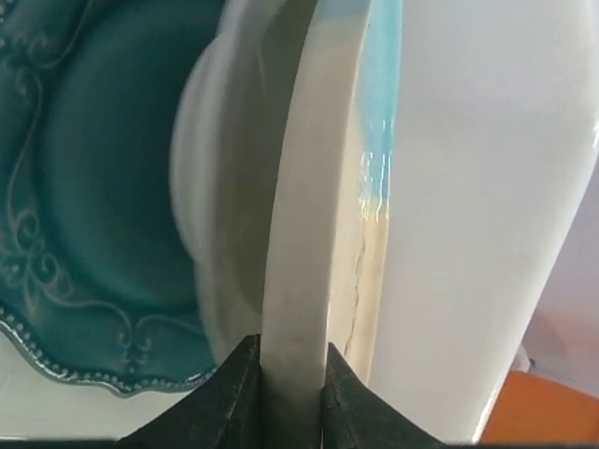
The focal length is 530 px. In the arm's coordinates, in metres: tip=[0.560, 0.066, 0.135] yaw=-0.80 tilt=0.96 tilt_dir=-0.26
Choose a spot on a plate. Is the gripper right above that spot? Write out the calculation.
Plate: at (79, 52)
Going straight down, the gripper lands at: (232, 324)
Error right in the picture ≈ 0.002 m
Error up in the picture ≈ 0.076 m
Picture right, in the arm's axes = (cos(yaw), sin(yaw)) = (cos(-0.80), sin(-0.80)) = (0.697, -0.717)
Picture up, in the arm's axes = (-sin(yaw), cos(yaw)) = (0.717, 0.697)
Move = error right × picture right + error up × picture up = 0.002 × (0.697, -0.717) + 0.076 × (0.717, 0.697) = (0.056, 0.052) m
Target = tip + move = (0.560, 0.066) + (0.056, 0.052) = (0.616, 0.118) m
Distance to move = √(0.056² + 0.052²) = 0.076 m
Lined up (within 0.02 m)? 0.076 ≥ 0.02, so no
